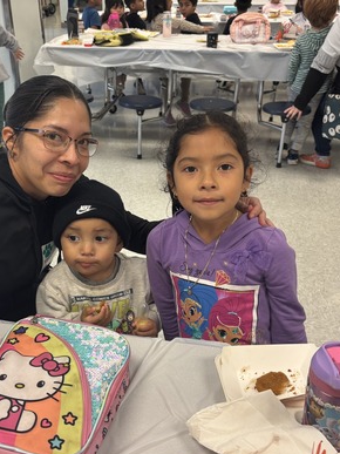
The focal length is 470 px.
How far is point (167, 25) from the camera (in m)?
4.660
